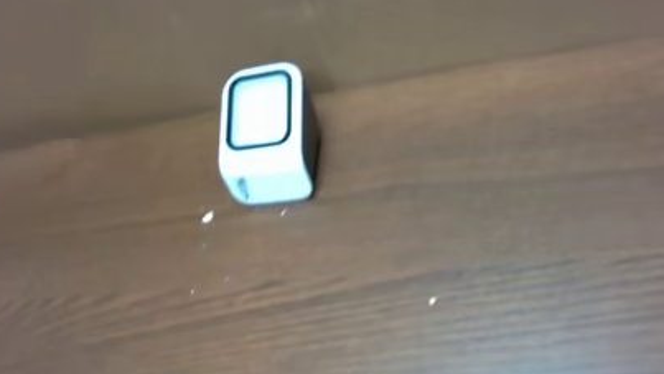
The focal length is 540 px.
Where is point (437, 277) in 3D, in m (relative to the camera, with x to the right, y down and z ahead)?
(0.092, 0.079, 0.459)

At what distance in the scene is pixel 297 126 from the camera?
0.529m

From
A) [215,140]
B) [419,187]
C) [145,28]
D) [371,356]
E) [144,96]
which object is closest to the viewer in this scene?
[371,356]

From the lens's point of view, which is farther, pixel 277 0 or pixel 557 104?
pixel 277 0

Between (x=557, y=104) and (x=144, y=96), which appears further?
(x=144, y=96)

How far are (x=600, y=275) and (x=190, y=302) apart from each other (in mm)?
373

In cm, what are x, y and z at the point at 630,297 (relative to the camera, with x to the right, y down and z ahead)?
(22.9, 8.5, 39.9)

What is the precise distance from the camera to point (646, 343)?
0.375 m

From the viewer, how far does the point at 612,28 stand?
550mm

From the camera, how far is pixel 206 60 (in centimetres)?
65.0

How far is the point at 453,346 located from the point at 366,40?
13.61 inches

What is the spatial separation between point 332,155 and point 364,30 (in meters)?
0.139

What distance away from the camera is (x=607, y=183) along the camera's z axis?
0.463 meters

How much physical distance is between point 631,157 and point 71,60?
0.639 m

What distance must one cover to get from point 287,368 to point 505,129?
31.2 cm

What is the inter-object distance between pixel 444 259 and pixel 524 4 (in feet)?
0.896

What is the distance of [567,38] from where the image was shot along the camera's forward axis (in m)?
0.565

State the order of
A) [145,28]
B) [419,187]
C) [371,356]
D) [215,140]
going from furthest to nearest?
1. [215,140]
2. [145,28]
3. [419,187]
4. [371,356]

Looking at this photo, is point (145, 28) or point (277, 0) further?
point (145, 28)

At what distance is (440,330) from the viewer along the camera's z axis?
0.430 metres

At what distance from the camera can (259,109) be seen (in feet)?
1.802

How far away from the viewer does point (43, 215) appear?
0.682 m

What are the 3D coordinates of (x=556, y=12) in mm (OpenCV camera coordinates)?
(225, -175, 542)
